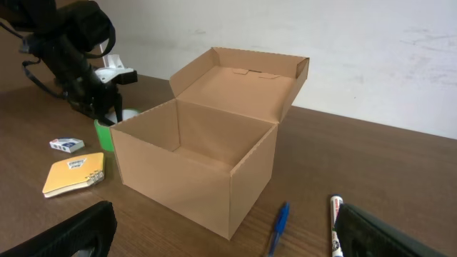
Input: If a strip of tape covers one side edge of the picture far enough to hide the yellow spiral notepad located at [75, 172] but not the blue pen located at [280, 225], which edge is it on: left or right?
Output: left
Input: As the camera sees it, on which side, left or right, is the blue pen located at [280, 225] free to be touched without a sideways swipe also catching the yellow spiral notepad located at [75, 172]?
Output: right
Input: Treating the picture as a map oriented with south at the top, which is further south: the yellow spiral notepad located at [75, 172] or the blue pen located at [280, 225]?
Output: the yellow spiral notepad
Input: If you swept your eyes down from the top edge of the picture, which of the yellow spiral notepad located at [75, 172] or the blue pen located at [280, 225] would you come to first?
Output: the yellow spiral notepad
